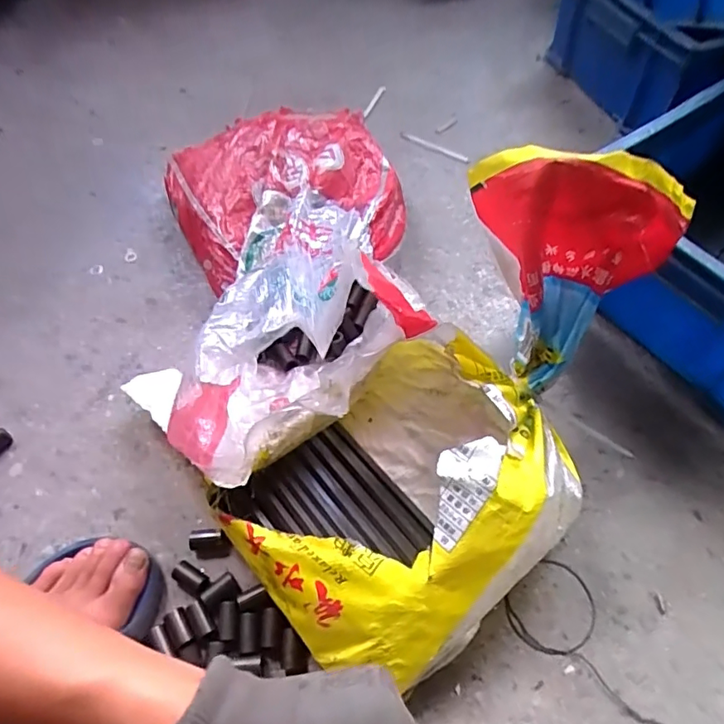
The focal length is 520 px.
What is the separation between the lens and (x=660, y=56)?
68.7 cm

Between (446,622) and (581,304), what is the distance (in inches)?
10.16

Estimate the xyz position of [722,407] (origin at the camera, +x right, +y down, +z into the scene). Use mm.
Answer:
(368, 47, 528)

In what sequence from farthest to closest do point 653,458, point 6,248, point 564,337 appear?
point 6,248, point 653,458, point 564,337

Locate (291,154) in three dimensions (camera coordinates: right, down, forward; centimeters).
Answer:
(-8.4, -24.6, 61.4)

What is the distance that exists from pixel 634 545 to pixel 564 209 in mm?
309

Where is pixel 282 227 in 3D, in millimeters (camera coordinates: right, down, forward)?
(-84, -144, 553)

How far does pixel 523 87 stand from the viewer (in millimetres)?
848

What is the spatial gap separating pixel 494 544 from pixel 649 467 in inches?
9.02

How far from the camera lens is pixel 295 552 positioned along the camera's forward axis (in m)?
0.39

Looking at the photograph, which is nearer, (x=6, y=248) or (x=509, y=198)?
(x=509, y=198)

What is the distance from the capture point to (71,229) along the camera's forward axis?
0.75m

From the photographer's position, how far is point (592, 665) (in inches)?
16.48

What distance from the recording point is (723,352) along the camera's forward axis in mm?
482

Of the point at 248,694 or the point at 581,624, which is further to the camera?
the point at 581,624

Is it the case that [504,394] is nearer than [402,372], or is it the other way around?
[504,394]

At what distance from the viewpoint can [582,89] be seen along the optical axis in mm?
846

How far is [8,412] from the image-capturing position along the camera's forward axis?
0.56m

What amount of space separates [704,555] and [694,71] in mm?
600

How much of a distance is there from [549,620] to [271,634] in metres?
0.23

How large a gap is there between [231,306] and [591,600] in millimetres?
394

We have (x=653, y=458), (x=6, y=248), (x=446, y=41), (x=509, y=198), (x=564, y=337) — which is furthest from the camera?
(x=446, y=41)

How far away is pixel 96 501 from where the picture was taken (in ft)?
1.68
